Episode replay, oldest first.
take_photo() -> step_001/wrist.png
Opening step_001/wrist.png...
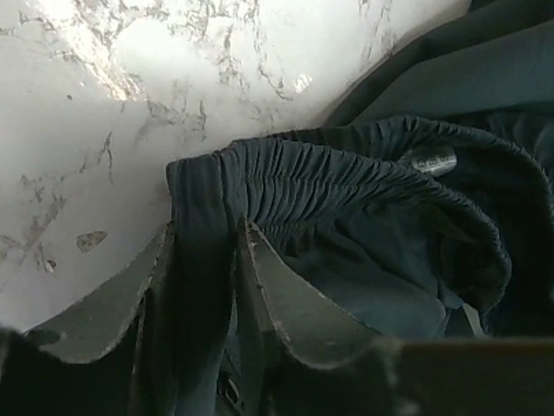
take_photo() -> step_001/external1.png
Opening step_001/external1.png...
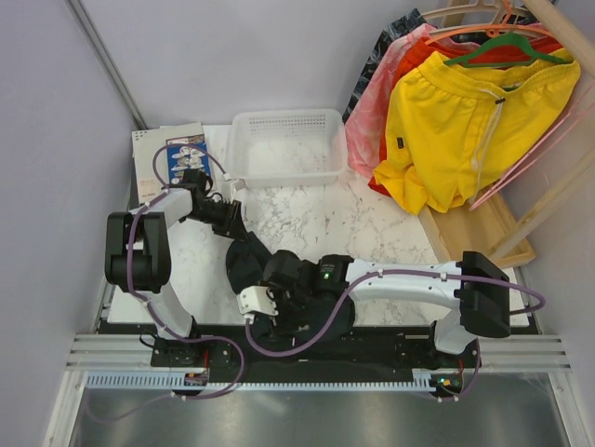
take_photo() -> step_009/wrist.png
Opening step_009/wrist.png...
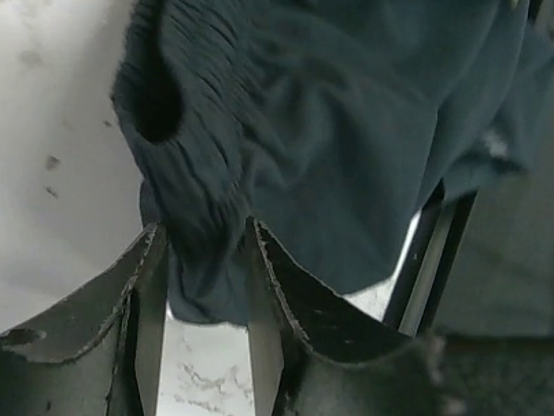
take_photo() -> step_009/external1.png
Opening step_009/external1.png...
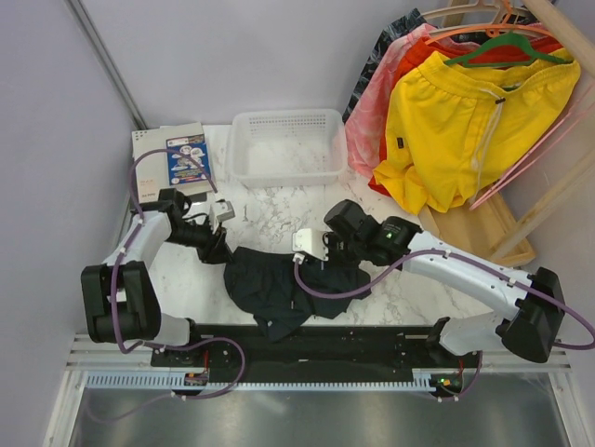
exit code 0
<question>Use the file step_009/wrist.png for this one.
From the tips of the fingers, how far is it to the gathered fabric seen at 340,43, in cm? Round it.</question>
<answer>14cm</answer>
